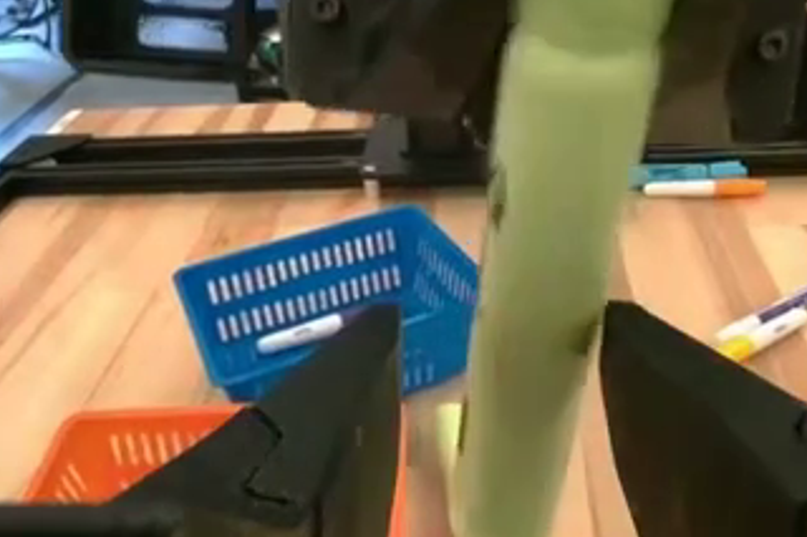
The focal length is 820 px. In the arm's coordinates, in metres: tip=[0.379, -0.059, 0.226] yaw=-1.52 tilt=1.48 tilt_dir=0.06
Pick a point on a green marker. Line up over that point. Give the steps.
Green marker: at (563, 167)
Going straight down, the gripper lands at: (506, 344)
Gap right in the image ≈ 0.009 m
Gap up in the image ≈ -0.001 m
Image right, in the arm's axes = (cos(yaw), sin(yaw)) = (cos(-1.52), sin(-1.52)) = (0.051, -0.999)
Image up, in the arm's axes = (-sin(yaw), cos(yaw)) = (0.999, 0.051)
Move = gap right × image right + gap up × image up = 0.009 × (0.051, -0.999) + (-0.001) × (0.999, 0.051) = (-0.001, -0.009) m
New position = tip + move = (0.379, -0.059) + (-0.001, -0.009) = (0.378, -0.068) m
Length of the move = √((-0.001)² + (-0.009)²) = 0.009 m
Lined up before moving (within 0.02 m)? 0.009 < 0.02, so yes
